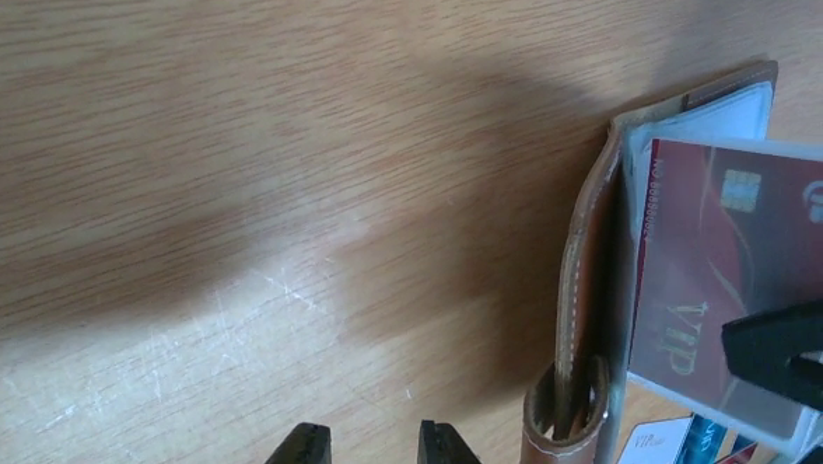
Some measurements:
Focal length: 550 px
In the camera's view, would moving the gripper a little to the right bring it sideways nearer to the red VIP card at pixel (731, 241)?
yes
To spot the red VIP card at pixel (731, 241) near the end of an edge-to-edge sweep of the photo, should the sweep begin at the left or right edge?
left
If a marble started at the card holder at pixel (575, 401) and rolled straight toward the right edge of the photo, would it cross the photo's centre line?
no
